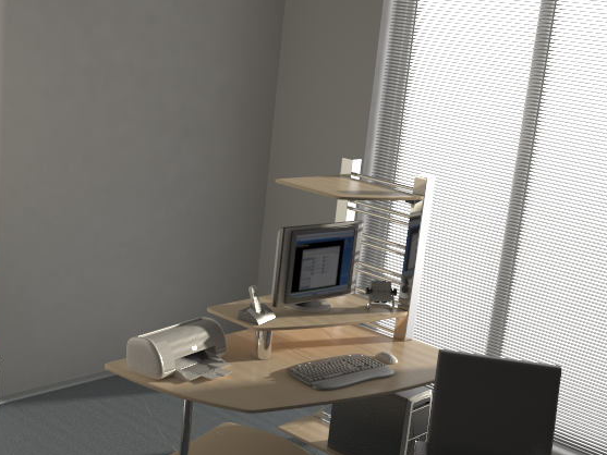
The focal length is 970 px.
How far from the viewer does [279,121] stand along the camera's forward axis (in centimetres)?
642

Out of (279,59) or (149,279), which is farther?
(279,59)

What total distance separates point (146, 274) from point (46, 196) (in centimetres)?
89

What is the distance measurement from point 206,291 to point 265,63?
4.99 feet

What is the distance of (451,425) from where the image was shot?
3692 mm

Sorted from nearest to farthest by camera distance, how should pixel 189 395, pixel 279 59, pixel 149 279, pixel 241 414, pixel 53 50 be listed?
1. pixel 189 395
2. pixel 53 50
3. pixel 241 414
4. pixel 149 279
5. pixel 279 59

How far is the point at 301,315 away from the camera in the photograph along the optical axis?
14.9 feet

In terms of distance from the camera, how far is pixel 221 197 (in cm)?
627

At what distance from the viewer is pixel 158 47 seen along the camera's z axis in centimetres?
564

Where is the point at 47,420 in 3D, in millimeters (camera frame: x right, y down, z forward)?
(-1347, 1024, 5225)

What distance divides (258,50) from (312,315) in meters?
2.29

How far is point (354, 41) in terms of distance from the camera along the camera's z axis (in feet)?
19.5

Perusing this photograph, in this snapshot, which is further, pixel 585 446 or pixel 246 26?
pixel 246 26

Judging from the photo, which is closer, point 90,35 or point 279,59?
point 90,35

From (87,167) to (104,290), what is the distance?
2.47 ft

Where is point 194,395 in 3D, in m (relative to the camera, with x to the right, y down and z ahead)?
(-0.43, 0.67, 3.89)

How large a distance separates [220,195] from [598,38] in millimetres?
2550

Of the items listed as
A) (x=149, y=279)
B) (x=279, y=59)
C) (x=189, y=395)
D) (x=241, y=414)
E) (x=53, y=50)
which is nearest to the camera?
(x=189, y=395)

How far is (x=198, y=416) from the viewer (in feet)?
17.9

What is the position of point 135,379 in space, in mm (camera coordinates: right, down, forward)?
(-680, 620, 3997)

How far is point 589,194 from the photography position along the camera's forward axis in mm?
5155

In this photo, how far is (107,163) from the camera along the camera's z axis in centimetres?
557

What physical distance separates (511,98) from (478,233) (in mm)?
792
